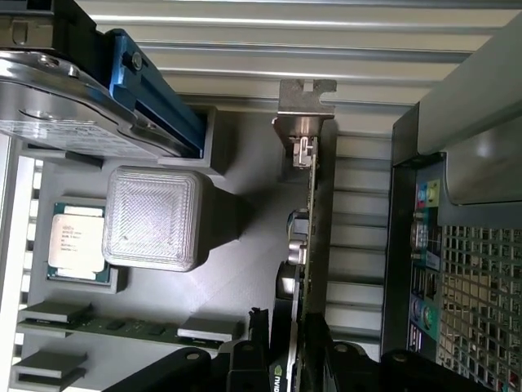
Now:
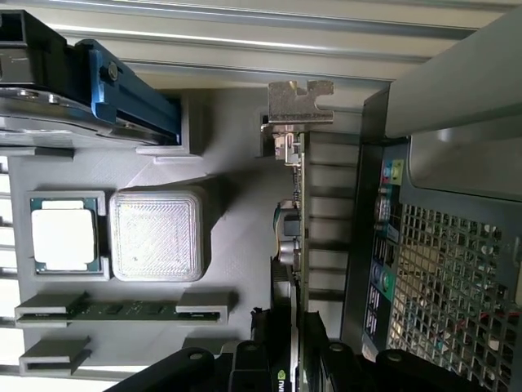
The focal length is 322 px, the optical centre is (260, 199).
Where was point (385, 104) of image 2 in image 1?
[416, 121]
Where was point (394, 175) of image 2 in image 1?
[430, 198]
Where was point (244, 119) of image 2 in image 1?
[270, 144]
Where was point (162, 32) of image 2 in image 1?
[195, 65]
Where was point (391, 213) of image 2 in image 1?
[429, 238]
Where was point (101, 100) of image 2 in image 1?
[119, 82]
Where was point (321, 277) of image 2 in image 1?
[354, 315]
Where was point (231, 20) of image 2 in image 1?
[260, 53]
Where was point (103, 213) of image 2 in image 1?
hidden
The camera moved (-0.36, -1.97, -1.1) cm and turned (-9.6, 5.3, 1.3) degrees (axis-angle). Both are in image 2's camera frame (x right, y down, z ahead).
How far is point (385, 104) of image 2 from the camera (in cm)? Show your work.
Match in image 1: (416, 121)
Lens distortion: small
With the camera's turn undone = (416, 121) rotated by (9.6, -5.3, -1.3) degrees = (386, 62)
Disparity in y = 62 - 104 = -42 px
Pixels from centre = 62 - 199 = -137 px
Depth = (focal length * move down - pixels from centre * move ahead) / disparity = (322 * (-1.97) - (-137) * (-1.1)) / (-42) = (-634.34 - 150.7) / (-42) = -785.04 / (-42) = 18.7 cm
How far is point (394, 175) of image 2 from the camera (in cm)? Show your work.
Match in image 1: (430, 198)
Lens distortion: small
With the camera's turn undone = (430, 198) rotated by (9.6, -5.3, -1.3) degrees = (395, 141)
Disparity in y = 141 - 175 = -34 px
Pixels from centre = 141 - 199 = -58 px
Depth = (focal length * move down - pixels from centre * move ahead) / disparity = (322 * (-1.97) - (-58) * (-1.1)) / (-34) = (-634.34 - 63.8) / (-34) = -698.14 / (-34) = 20.5 cm
